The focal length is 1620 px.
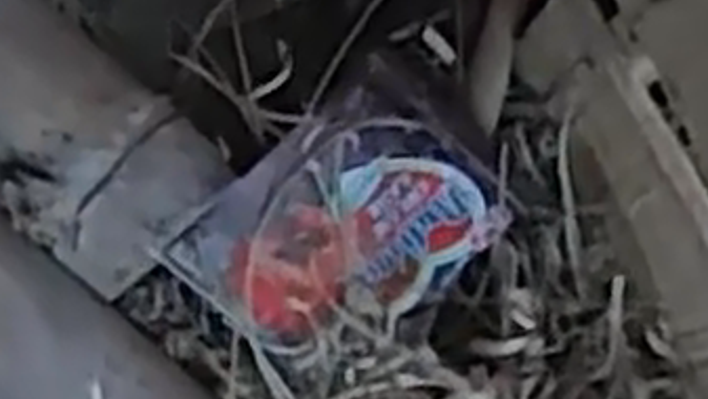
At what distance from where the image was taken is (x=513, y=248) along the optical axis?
19.21 inches

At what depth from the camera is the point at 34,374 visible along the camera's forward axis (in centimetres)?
45.6

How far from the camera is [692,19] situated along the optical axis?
369mm

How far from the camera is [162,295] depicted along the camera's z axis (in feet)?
1.61

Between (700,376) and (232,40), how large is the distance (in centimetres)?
18.2

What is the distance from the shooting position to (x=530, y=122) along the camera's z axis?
50.2 centimetres

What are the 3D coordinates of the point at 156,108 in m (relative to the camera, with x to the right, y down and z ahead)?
(-0.057, -0.026, 0.465)

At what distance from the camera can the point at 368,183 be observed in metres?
0.49

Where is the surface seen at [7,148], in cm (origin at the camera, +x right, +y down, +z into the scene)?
(-9.9, -1.4, 45.7)

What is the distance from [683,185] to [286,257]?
0.381 ft

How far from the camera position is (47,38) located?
1.547ft

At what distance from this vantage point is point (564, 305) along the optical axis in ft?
1.62

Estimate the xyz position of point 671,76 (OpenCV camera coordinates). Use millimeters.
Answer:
(74, -29, 391)

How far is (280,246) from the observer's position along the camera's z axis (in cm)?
48.0
